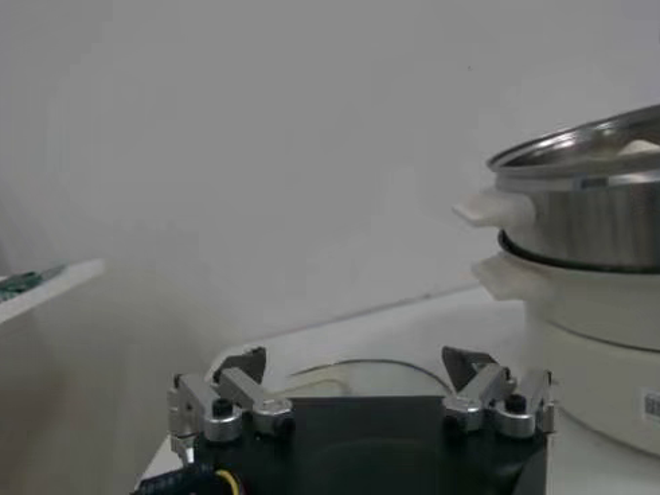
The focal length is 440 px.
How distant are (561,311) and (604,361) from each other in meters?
0.043

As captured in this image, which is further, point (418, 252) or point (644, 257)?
point (418, 252)

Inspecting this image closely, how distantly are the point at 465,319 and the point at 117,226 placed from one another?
0.568 metres

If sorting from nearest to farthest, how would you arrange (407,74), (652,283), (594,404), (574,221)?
1. (652,283)
2. (574,221)
3. (594,404)
4. (407,74)

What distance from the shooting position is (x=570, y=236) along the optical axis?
30.0 cm

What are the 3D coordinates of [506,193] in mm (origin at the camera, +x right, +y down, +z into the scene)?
(137, -42, 344)

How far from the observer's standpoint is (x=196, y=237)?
0.725 m

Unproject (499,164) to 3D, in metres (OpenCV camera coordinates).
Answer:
(0.150, -0.073, 0.393)

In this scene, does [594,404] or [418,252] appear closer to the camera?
[594,404]

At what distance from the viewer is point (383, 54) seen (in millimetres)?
641

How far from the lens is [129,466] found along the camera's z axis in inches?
33.05

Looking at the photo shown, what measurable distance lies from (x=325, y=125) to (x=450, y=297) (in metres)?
0.327

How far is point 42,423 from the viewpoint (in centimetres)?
83.0

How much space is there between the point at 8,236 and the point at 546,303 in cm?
82.9

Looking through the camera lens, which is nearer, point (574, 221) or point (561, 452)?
point (574, 221)

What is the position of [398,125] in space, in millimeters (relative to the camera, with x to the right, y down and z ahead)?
(102, -180, 662)

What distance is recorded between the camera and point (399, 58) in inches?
25.19

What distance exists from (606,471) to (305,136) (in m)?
0.543

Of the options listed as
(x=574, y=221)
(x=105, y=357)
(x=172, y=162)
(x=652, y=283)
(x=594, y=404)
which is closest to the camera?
(x=652, y=283)

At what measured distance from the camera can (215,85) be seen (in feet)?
2.193

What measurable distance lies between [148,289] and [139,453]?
33.4 cm

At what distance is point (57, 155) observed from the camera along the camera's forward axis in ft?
2.337

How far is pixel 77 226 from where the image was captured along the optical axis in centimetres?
73.7
